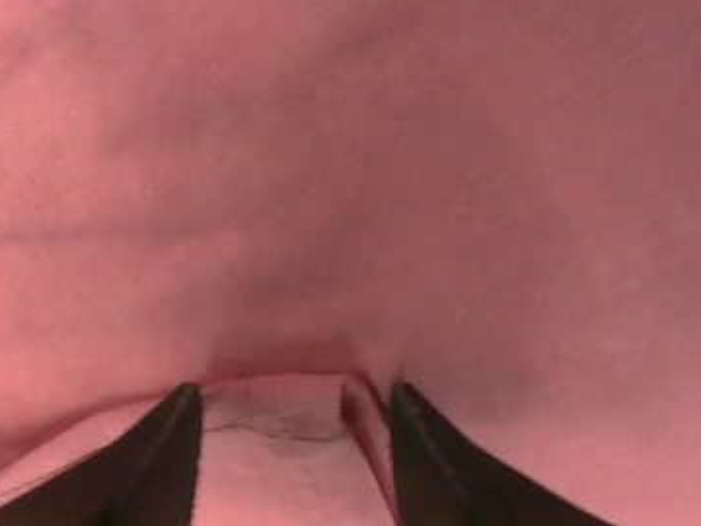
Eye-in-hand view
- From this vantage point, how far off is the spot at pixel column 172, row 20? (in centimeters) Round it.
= 12
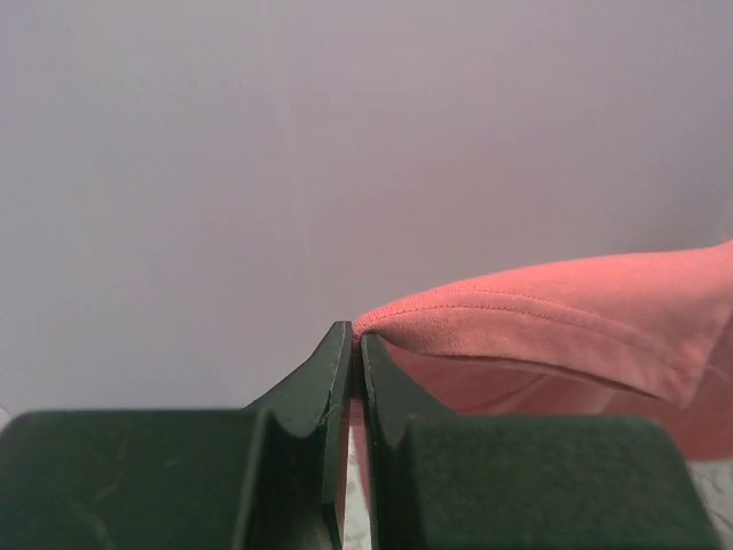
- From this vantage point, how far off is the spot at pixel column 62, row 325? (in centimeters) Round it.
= 48
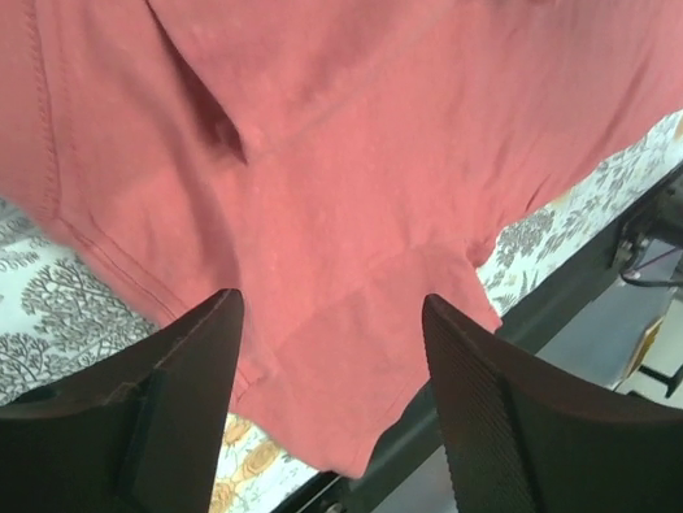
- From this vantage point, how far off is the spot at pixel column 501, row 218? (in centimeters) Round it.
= 37
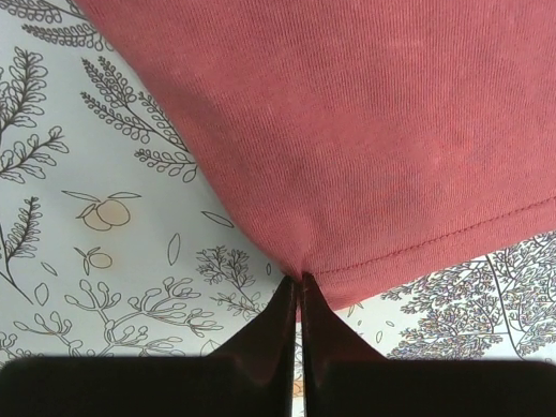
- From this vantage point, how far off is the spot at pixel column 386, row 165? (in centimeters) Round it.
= 12
